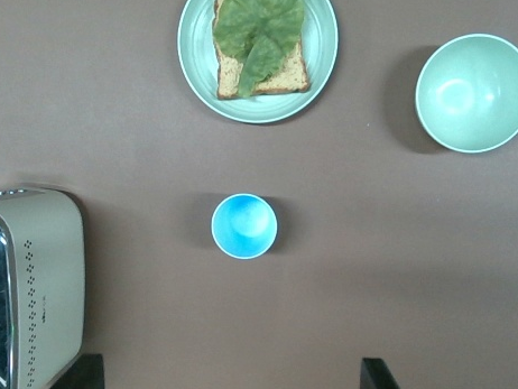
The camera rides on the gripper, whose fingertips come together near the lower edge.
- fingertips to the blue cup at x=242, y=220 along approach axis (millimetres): 427
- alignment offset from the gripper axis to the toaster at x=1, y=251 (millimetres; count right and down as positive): [-249, -4]
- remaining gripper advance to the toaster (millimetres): 268
